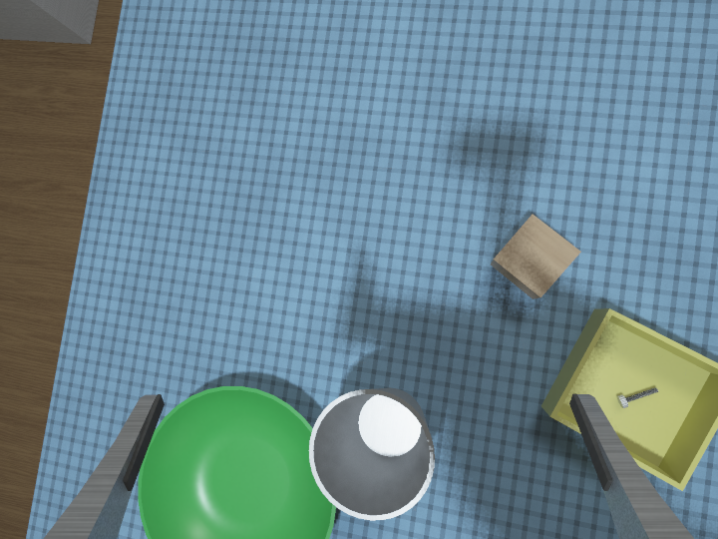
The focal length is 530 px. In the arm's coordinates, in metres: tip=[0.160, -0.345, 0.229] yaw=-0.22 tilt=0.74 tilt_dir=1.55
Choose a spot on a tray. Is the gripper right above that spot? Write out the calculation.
Tray: pixel (633, 369)
Going straight down, the gripper lands at: (429, 341)
Offset right in the image: about 0.151 m
Offset up in the image: about -0.020 m
Image right, in the arm's axes = (cos(yaw), sin(yaw)) = (cos(-0.22), sin(-0.22)) = (0.976, -0.218)
Image up, in the arm's axes = (-sin(yaw), cos(yaw)) = (0.218, 0.976)
Move = offset right * image right + offset up * image up = 0.151 * (0.976, -0.218) + (-0.020) * (0.218, 0.976) = (0.143, -0.052) m
Goal = tip + move = (0.160, -0.345) + (0.143, -0.052) = (0.303, -0.397) m
Distance to move = sqrt(0.143^2 + (-0.052)^2) = 0.152 m
Lined up (within 0.02 m)? 0.152 >= 0.02, so no
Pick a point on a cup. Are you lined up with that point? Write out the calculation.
Cup: pixel (372, 453)
Going straight down, the gripper lands at: (429, 341)
Offset right in the image: about -0.046 m
Offset up in the image: about -0.088 m
Image right, in the arm's axes = (cos(yaw), sin(yaw)) = (cos(-0.22), sin(-0.22)) = (0.976, -0.218)
Image up, in the arm's axes = (-sin(yaw), cos(yaw)) = (0.218, 0.976)
Move = offset right * image right + offset up * image up = -0.046 * (0.976, -0.218) + (-0.088) * (0.218, 0.976) = (-0.064, -0.076) m
Goal = tip + move = (0.160, -0.345) + (-0.064, -0.076) = (0.096, -0.421) m
Distance to move = sqrt((-0.064)^2 + (-0.076)^2) = 0.099 m
Lined up (within 0.02 m)? 0.099 >= 0.02, so no
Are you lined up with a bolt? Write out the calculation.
Bolt: pixel (633, 397)
Going straight down, the gripper lands at: (429, 341)
Offset right in the image: about 0.148 m
Offset up in the image: about -0.040 m
Image right, in the arm's axes = (cos(yaw), sin(yaw)) = (cos(-0.22), sin(-0.22)) = (0.976, -0.218)
Image up, in the arm's axes = (-sin(yaw), cos(yaw)) = (0.218, 0.976)
Move = offset right * image right + offset up * image up = 0.148 * (0.976, -0.218) + (-0.040) * (0.218, 0.976) = (0.136, -0.071) m
Goal = tip + move = (0.160, -0.345) + (0.136, -0.071) = (0.296, -0.416) m
Distance to move = sqrt(0.136^2 + (-0.071)^2) = 0.153 m
Lined up (within 0.02 m)? 0.153 >= 0.02, so no
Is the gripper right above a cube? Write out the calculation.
Cube: pixel (535, 258)
Going straight down, the gripper lands at: (429, 341)
Offset right in the image: about 0.077 m
Offset up in the image: about 0.061 m
Image right, in the arm's axes = (cos(yaw), sin(yaw)) = (cos(-0.22), sin(-0.22)) = (0.976, -0.218)
Image up, in the arm's axes = (-sin(yaw), cos(yaw)) = (0.218, 0.976)
Move = offset right * image right + offset up * image up = 0.077 * (0.976, -0.218) + 0.061 * (0.218, 0.976) = (0.088, 0.043) m
Goal = tip + move = (0.160, -0.345) + (0.088, 0.043) = (0.248, -0.302) m
Distance to move = sqrt(0.088^2 + 0.043^2) = 0.098 m
Lined up (within 0.02 m)? 0.098 >= 0.02, so no
